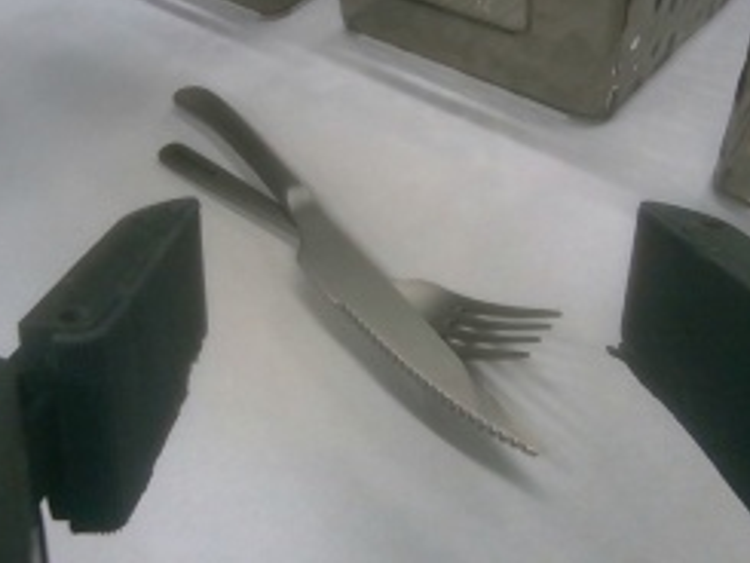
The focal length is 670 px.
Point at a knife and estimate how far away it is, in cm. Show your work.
Location: (335, 264)
Edge pixels: (328, 298), (369, 262)
Size in the image = √((369 − 328)² + (298 − 262)²) = 55 px
Real size ≈ 1.9 cm
Distance = focal length × real size ÷ size in the image = 670 × 1.9 ÷ 55 = 23.1 cm
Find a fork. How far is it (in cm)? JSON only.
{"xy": [479, 325], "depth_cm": 20.8}
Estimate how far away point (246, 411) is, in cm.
20.0
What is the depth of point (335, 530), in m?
0.172
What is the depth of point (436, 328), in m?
0.211
